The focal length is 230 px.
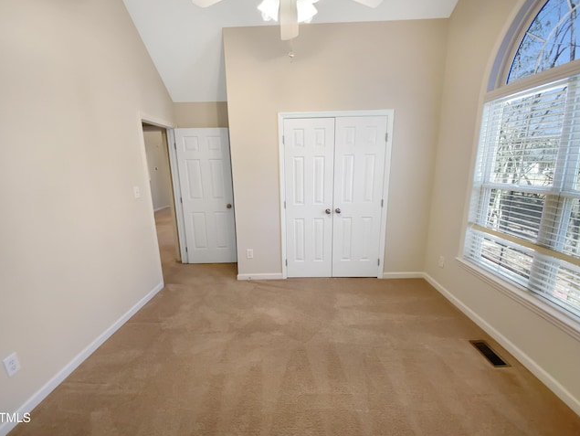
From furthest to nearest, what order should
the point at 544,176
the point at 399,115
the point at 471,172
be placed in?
the point at 399,115 > the point at 471,172 > the point at 544,176

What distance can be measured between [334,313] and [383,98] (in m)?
2.43

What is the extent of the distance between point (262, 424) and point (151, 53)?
372cm

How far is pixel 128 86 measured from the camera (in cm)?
235

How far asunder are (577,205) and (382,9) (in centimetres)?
242

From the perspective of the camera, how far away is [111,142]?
7.04 ft

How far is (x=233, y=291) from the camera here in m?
2.83

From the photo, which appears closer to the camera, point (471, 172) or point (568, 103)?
point (568, 103)

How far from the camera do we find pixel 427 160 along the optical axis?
2.76m

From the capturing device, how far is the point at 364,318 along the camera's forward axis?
229cm

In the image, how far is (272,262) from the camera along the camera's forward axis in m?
3.08

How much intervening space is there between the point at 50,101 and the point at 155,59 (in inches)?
62.6

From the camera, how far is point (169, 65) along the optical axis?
111 inches

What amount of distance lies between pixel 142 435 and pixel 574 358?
8.56 ft

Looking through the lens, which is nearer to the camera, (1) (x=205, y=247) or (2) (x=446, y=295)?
(2) (x=446, y=295)

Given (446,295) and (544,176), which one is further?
(446,295)

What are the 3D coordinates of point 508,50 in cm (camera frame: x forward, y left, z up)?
(192, -181, 139)

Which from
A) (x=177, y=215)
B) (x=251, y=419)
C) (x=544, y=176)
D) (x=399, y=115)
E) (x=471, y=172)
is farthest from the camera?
(x=177, y=215)

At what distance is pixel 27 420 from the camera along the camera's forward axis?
4.57ft

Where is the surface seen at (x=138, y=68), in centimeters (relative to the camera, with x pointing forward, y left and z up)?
(251, 165, 163)

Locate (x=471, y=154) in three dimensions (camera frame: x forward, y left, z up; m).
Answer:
(2.23, -1.75, 0.62)

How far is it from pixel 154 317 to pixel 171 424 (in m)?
1.22

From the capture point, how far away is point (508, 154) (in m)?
1.93
